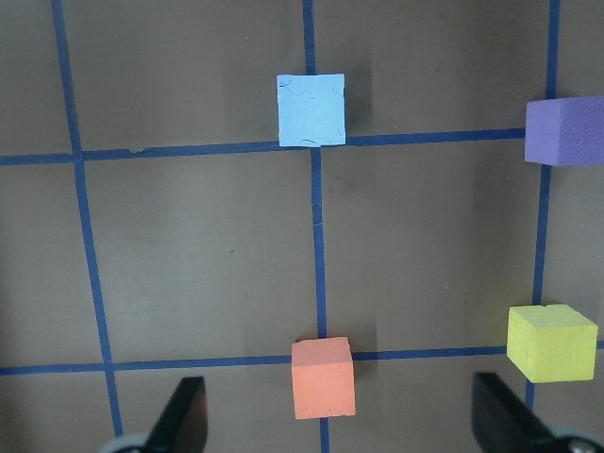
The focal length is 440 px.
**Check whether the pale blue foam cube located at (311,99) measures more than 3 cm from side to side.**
yes

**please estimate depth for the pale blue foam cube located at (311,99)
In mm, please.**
381 mm, roughly.

